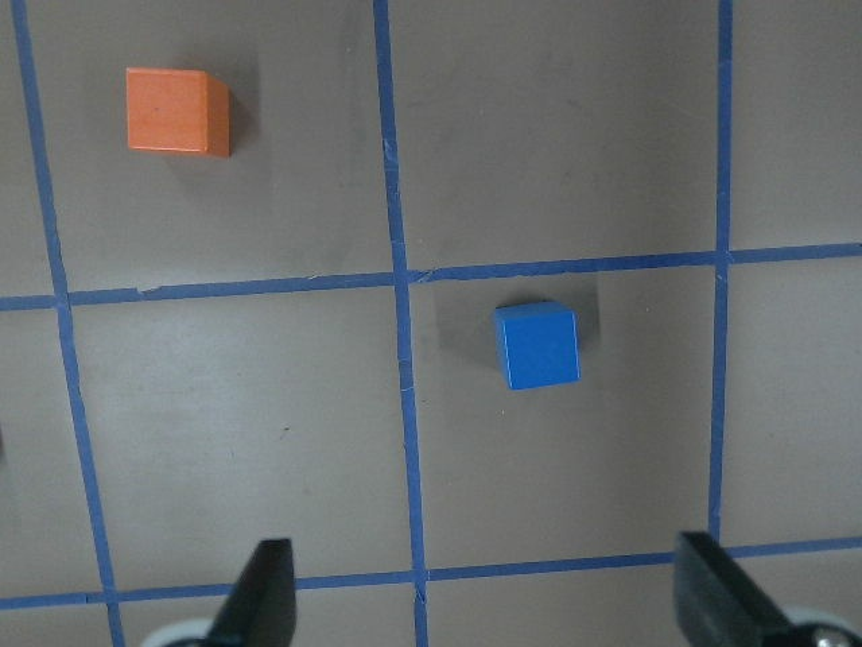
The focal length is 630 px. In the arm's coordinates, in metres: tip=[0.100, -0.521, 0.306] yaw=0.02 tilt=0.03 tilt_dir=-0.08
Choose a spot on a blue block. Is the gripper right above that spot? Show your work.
Blue block: at (536, 333)
Where the gripper would land: (439, 354)
Offset right in the image ~ 0.062 m
Offset up in the image ~ 0.021 m
Image right, in the arm's axes = (cos(yaw), sin(yaw)) = (cos(0.02), sin(0.02)) = (1.000, 0.020)
Image up, in the arm's axes = (-sin(yaw), cos(yaw)) = (-0.020, 1.000)
Move = offset right * image right + offset up * image up = 0.062 * (1.000, 0.020) + 0.021 * (-0.020, 1.000) = (0.062, 0.022) m
Target = tip + move = (0.100, -0.521) + (0.062, 0.022) = (0.162, -0.499) m
Distance to move = sqrt(0.062**2 + 0.022**2) = 0.066 m
Lined up (within 0.02 m)? 0.066 >= 0.02, so no
